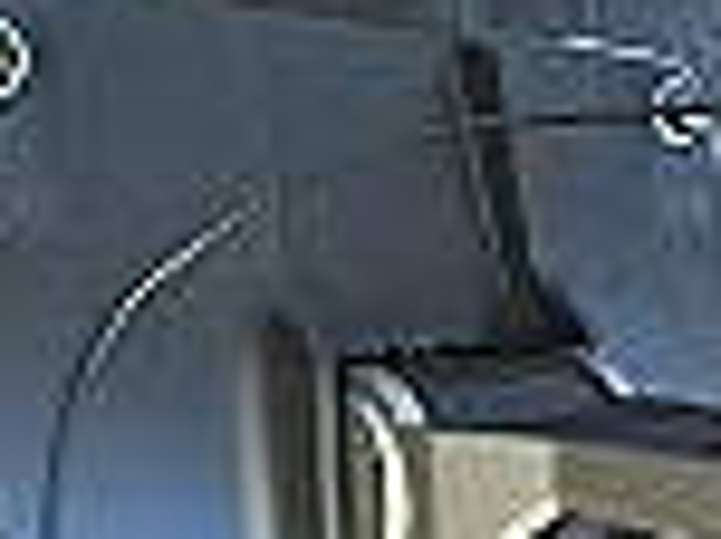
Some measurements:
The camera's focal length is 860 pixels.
Of the two, the spot at pixel [225, 158] and the spot at pixel [43, 399], the one nearest the camera is the spot at pixel [43, 399].
A string stretched from the spot at pixel [571, 72] to the spot at pixel [43, 399] would measure 18.2 inches.
The spot at pixel [4, 524] has a depth from the camera of 16.7 inches.
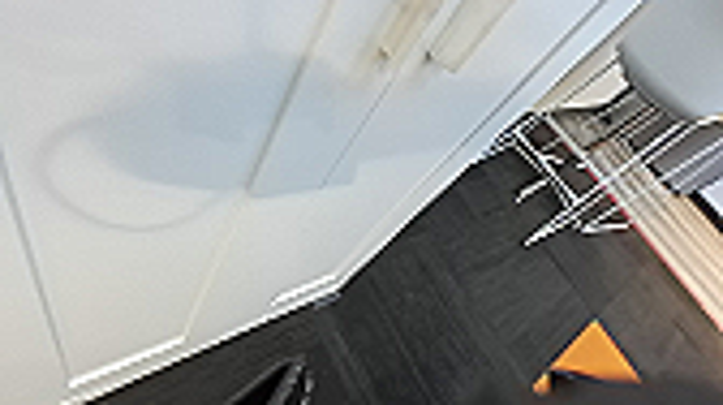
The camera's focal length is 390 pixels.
Of the two, the spot at pixel [699, 312] and the dark floor at [454, 312], the one nearest the camera is the dark floor at [454, 312].
A string stretched from the spot at pixel [458, 256] to the dark floor at [454, 312] would measure 10.1 inches.
The spot at pixel [83, 364] has a depth from the camera of 25.3 inches.
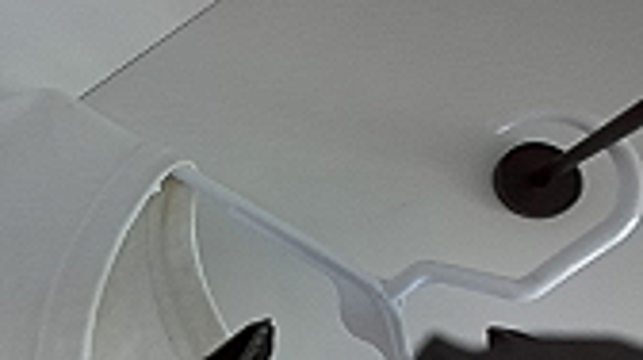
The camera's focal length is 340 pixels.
A string stretched from the spot at pixel [487, 178] to the spot at pixel [526, 220] would measure 1.7 inches.
The spot at pixel [526, 220] has a depth from the camera of 10.4 inches.
